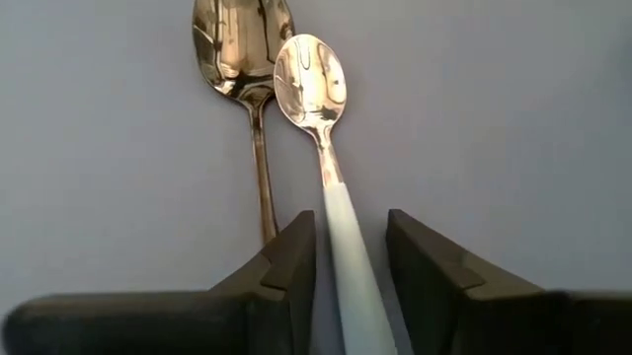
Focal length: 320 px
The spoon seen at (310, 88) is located five centimetres from the end effector's fingertips.
